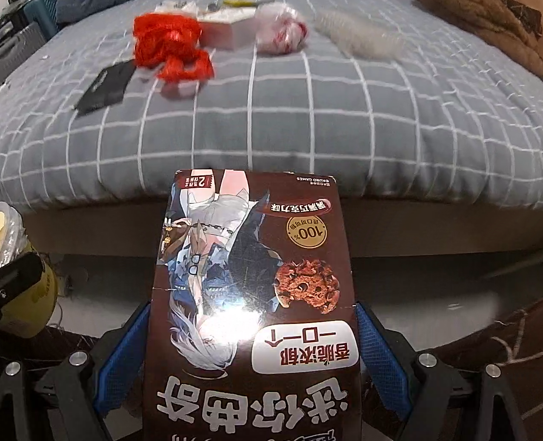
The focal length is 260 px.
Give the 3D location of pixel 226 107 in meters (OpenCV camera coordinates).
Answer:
(-0.030, -0.079, 0.168)

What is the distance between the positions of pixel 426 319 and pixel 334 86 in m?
0.542

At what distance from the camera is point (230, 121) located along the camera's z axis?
6.62 inches

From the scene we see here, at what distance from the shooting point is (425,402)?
0.155 feet

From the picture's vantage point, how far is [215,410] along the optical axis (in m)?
0.073

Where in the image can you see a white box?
[224,32]

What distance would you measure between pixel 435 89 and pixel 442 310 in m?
0.515

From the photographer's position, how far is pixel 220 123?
16.8cm

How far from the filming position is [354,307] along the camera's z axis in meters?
0.098

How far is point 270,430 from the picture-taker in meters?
0.070

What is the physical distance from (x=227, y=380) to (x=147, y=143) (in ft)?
0.537

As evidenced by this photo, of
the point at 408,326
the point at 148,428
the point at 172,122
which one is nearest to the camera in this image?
the point at 148,428

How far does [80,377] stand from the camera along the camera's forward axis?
50 mm

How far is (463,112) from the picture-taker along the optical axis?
0.178 metres

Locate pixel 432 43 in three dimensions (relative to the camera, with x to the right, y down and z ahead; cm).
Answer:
(24.7, -27.1, 27.3)

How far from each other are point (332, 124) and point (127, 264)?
61.9 centimetres

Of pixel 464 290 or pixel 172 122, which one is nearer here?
pixel 172 122

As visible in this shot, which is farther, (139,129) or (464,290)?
(464,290)

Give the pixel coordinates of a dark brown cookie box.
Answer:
(254, 324)
